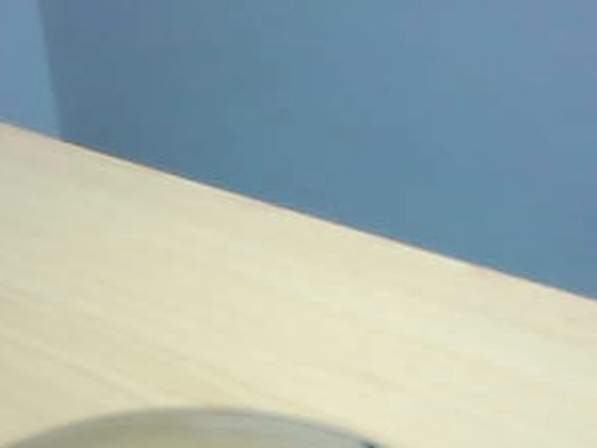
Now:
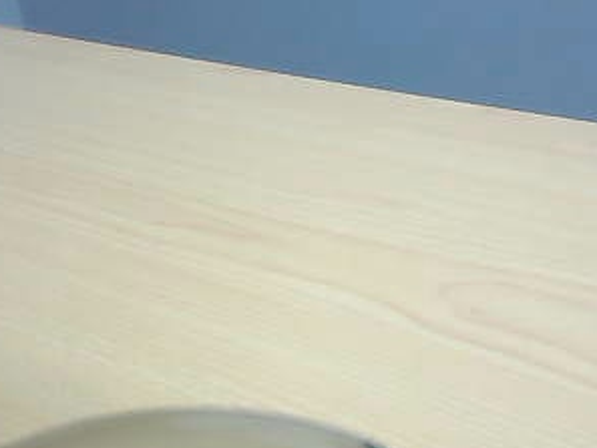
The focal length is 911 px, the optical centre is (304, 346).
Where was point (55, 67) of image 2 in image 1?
[79, 188]
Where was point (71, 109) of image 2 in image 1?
[92, 243]
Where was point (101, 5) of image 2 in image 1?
[126, 44]
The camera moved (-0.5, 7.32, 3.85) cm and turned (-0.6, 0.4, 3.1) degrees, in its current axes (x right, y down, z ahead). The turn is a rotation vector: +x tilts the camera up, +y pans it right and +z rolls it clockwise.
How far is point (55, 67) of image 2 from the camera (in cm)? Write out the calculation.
Match in image 1: (79, 188)
Lens distortion: small
Without the rotation = (79, 188) rotated by (0.6, -0.4, -3.1) degrees = (63, 190)
Disparity in y = 190 - 67 = 123 px
Pixels from centre = 190 - 346 = -156 px
Depth = (focal length * move down - pixels from centre * move ahead) / disparity = (911 * 7.32 - (-156) * 3.85) / 123 = (6668.52 - (-600.6)) / 123 = 7269.12 / 123 = 59.1 cm
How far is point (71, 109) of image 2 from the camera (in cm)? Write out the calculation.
Match in image 1: (92, 243)
Lens distortion: small
Without the rotation = (92, 243) rotated by (0.6, -0.4, -3.1) degrees = (79, 245)
Disparity in y = 245 - 109 = 136 px
Pixels from centre = 245 - 346 = -101 px
Depth = (focal length * move down - pixels from centre * move ahead) / disparity = (911 * 7.32 - (-101) * 3.85) / 136 = (6668.52 - (-388.85)) / 136 = 7057.37 / 136 = 51.9 cm
